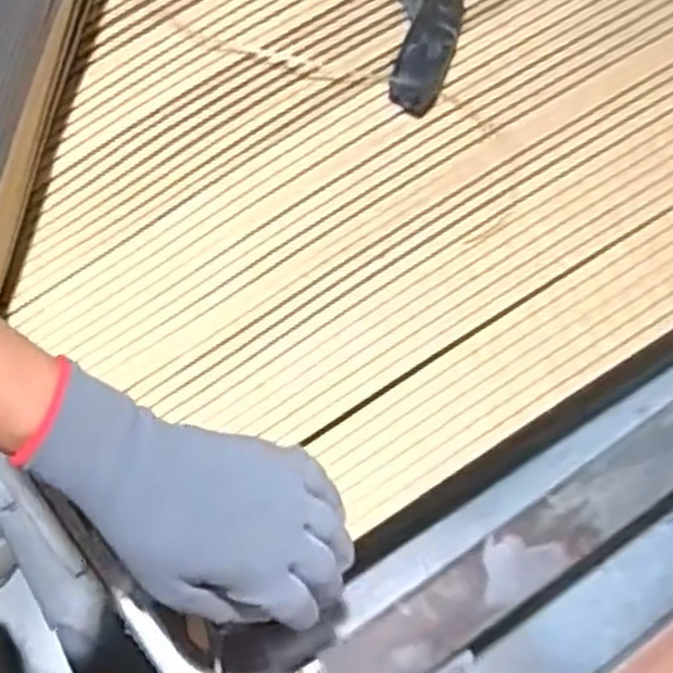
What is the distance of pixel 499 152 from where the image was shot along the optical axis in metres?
0.61

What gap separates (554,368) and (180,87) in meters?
0.29

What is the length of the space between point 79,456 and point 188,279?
193mm

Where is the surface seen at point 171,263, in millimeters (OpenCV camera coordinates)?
(-102, -44, 558)

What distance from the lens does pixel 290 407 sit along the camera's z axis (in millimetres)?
530

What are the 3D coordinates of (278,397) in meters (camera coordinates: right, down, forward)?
(-0.035, 0.036, 0.532)

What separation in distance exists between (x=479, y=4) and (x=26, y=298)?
35.7cm

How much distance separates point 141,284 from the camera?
549 mm

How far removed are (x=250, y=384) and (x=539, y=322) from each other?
174 mm

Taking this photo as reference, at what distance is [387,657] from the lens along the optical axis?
47.1 cm

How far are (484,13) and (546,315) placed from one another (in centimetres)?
21.8

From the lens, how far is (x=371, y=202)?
0.58 meters

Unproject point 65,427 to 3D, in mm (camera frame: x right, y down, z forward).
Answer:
(-117, 39, 381)

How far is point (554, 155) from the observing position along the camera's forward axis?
0.62 metres

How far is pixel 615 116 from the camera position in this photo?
2.096 ft

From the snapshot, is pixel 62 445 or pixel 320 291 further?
pixel 320 291

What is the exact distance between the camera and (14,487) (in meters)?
1.21

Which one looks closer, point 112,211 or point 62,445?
point 62,445

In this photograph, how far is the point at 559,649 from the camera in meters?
0.57

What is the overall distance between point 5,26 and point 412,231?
10.62 inches
